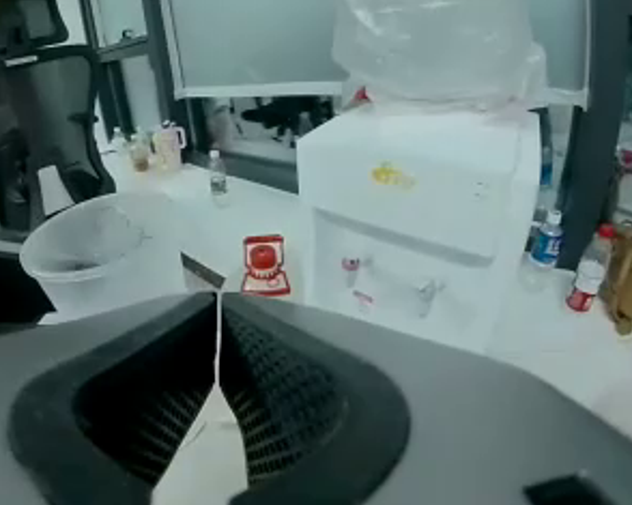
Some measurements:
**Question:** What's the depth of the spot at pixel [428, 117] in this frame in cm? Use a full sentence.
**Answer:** Seen from the camera, the spot at pixel [428, 117] lies at a depth of 38.9 cm.

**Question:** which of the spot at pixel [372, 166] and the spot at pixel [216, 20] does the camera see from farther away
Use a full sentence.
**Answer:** Seen from the camera, of the spot at pixel [372, 166] and the spot at pixel [216, 20] the further one is the spot at pixel [216, 20].

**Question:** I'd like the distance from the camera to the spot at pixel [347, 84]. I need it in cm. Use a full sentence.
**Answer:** The spot at pixel [347, 84] lies at roughly 47.1 cm from the camera.

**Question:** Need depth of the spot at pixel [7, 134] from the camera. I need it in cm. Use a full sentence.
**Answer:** From the lens, the spot at pixel [7, 134] is about 63.4 cm away.

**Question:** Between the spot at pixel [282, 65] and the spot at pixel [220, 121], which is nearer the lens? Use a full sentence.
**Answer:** In the depth comparison of the spot at pixel [220, 121] and the spot at pixel [282, 65], the closer one is the spot at pixel [282, 65].

